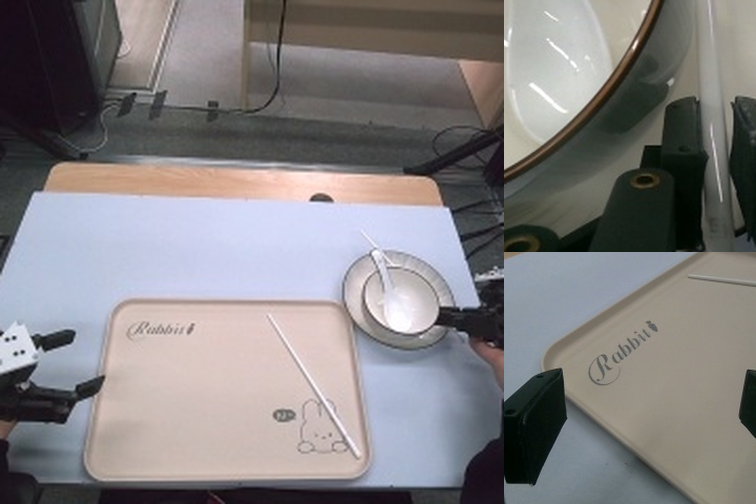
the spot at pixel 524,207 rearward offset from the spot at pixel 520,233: 6 cm
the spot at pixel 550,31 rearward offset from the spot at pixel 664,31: 5 cm
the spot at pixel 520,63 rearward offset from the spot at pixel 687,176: 6 cm
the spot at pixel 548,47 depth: 13 cm
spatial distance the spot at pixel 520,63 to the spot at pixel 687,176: 8 cm
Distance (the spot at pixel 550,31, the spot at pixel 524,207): 6 cm
